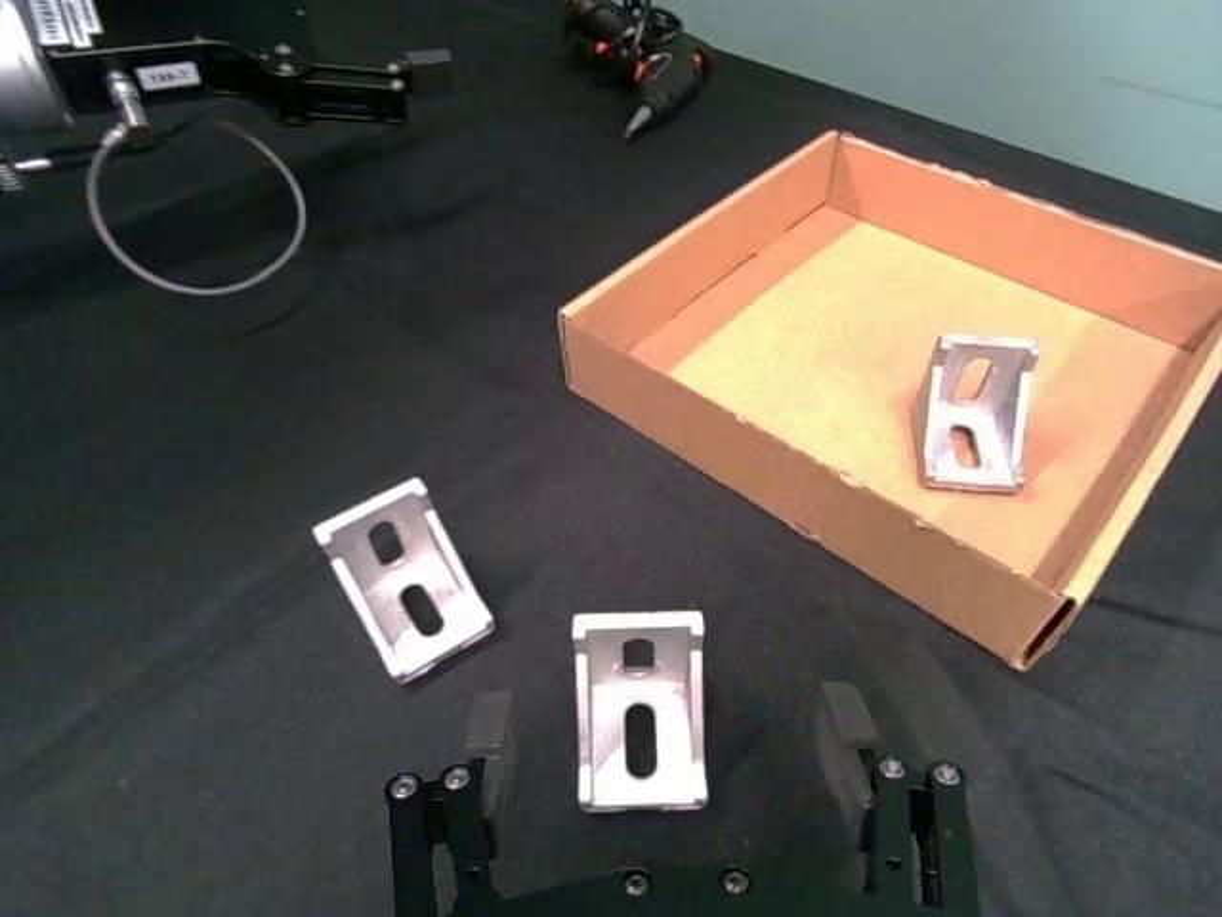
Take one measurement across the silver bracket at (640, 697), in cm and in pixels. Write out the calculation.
True size ≈ 5.4 cm
Edge pixels: (638, 614), (643, 807)
Size in the image = √((643 - 638)² + (807 - 614)²) = 193 px
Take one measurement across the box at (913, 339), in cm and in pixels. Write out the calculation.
True size ≈ 20.2 cm
Edge pixels: (708, 210), (1151, 488)
Size in the image = √((1151 - 708)² + (488 - 210)²) = 523 px
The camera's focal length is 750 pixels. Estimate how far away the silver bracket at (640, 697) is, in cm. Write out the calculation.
Distance from the camera = focal length · true size / size in the image = 750 · 5.4 / 193 = 21.0 cm
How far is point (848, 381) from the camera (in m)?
0.317
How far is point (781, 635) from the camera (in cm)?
24.2
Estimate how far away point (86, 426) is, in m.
0.312
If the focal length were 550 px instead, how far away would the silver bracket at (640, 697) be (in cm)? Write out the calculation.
Distance from the camera = focal length · true size / size in the image = 550 · 5.4 / 193 = 15.4 cm
